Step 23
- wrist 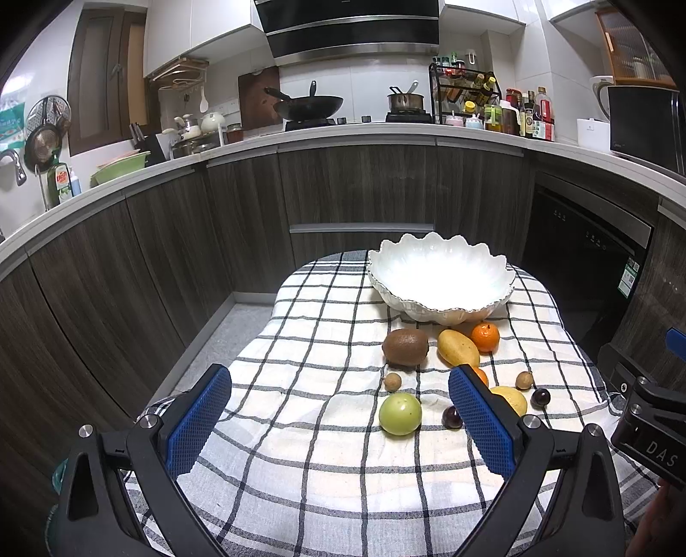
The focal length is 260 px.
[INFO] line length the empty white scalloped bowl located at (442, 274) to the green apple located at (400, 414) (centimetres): 37
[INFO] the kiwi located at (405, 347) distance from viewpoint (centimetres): 33
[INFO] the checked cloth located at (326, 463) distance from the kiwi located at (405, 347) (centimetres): 18
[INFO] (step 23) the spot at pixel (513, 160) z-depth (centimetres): 74
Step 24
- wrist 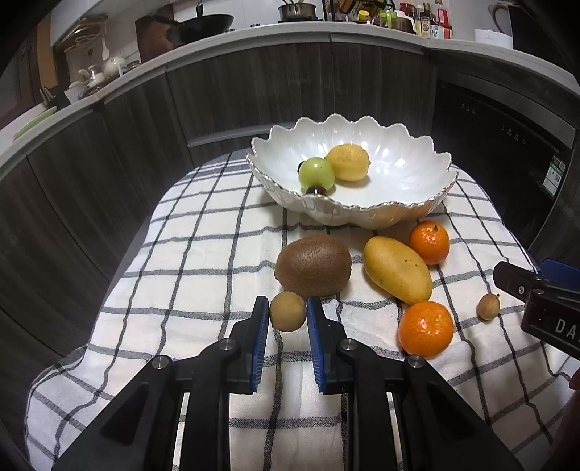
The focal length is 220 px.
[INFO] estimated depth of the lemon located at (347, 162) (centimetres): 27
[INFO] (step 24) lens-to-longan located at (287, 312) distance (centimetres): 11
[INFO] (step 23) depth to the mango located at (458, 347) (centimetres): 33
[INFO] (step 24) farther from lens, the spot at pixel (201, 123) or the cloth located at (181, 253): spot at pixel (201, 123)
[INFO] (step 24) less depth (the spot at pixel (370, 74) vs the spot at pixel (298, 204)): spot at pixel (298, 204)
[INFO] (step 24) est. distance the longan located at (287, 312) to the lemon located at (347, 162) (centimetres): 23
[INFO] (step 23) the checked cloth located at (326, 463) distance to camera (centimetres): 24
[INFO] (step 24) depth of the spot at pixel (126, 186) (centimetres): 86
